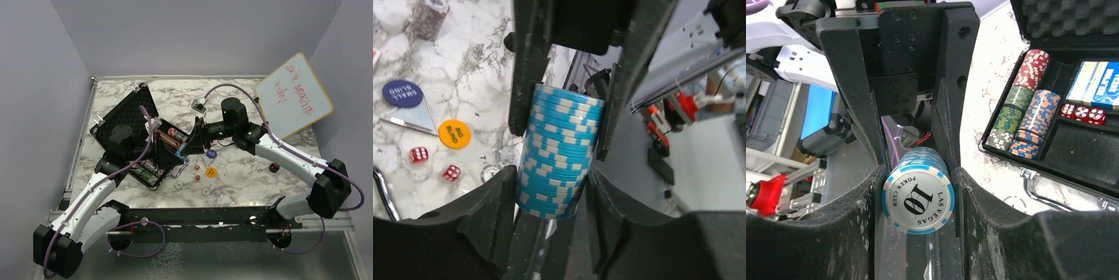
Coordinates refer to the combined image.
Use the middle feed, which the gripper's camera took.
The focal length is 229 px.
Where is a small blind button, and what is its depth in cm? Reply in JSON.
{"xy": [402, 93], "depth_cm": 31.7}
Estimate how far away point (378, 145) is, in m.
0.284
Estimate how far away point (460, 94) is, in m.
0.391
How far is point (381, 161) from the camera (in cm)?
28.0
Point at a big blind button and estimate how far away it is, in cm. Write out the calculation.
Location: (453, 133)
Edge pixels: (438, 134), (470, 134)
Apparent span = 470 - 438 = 32 px
True span ~ 4.7 cm
Depth = focal length * true span / apparent span = 229 * 4.7 / 32 = 33.6 cm
